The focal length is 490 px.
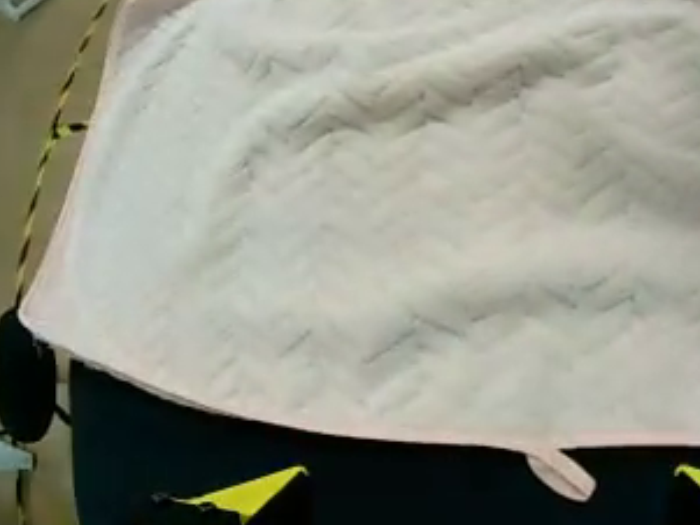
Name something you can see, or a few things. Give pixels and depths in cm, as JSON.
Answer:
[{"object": "towel", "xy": [538, 180], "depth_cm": 22.9}]

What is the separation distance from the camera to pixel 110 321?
11.94 inches

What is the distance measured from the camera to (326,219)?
267mm

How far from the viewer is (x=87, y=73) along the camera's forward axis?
1.59 metres

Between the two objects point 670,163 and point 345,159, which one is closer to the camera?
point 670,163

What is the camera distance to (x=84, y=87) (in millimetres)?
1576

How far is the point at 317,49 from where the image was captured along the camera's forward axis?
29.6 cm

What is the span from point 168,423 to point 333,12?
10.99 inches

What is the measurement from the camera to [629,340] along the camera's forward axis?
0.20 m

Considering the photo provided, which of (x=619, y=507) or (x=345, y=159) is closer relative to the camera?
(x=619, y=507)

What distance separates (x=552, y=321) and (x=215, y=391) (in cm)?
18.3

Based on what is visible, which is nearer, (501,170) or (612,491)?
(612,491)

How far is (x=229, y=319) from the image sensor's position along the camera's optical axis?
0.27m

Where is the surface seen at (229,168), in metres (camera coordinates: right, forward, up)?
(-0.077, 0.298, 0.058)

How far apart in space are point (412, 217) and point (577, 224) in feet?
0.27

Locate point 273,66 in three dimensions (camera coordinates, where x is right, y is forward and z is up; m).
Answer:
(-0.056, 0.306, 0.128)

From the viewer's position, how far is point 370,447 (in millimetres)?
233

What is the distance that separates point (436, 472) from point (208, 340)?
0.475ft
